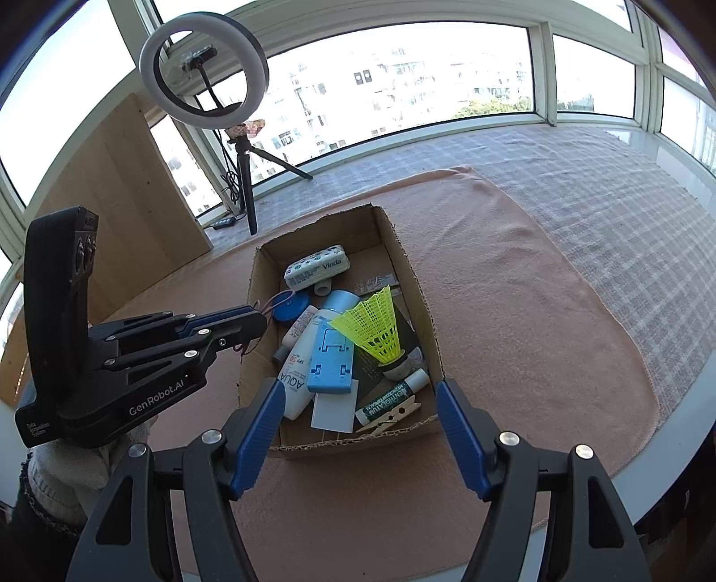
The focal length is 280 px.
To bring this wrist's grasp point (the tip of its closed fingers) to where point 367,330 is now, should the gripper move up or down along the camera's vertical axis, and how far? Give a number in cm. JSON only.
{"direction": "up", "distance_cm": 2.0}

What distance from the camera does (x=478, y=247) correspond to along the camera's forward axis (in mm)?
317

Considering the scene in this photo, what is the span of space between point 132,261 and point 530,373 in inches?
29.81

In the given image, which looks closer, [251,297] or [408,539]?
[408,539]

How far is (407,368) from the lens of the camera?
23.0 cm

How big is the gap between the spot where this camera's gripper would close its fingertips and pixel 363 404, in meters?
0.118

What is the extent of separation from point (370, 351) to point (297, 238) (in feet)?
0.622

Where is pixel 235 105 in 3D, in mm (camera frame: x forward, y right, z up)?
(326, -204, 336)

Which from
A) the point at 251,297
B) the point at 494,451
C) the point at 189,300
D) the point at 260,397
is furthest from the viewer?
the point at 189,300

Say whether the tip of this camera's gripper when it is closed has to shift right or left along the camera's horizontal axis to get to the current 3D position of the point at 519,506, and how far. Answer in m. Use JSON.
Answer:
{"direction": "right", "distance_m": 0.037}

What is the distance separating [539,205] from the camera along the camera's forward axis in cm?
33.7

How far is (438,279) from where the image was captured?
0.307 m

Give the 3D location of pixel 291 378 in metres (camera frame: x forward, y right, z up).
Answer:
(0.244, -0.063, -0.062)

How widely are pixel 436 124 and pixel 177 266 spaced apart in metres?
0.706

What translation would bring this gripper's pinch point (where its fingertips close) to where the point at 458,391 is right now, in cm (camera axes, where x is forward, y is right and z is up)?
(-3.0, 3.7, 0.5)

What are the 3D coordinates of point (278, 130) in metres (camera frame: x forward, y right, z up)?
(0.509, -0.185, 0.409)

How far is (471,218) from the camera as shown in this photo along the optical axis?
1.147ft

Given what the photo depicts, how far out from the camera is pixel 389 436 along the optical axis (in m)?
0.170

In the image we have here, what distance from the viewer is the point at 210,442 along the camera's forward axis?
0.069 m

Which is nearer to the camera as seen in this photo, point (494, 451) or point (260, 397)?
point (494, 451)

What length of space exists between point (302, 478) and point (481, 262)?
0.302 meters

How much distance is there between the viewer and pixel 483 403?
0.216m

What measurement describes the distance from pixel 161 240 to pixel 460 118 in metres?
0.772

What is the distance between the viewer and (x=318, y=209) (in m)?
0.457

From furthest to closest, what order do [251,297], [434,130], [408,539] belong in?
[434,130] → [251,297] → [408,539]

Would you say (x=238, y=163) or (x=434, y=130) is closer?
(x=238, y=163)

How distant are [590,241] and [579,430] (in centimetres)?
26.0
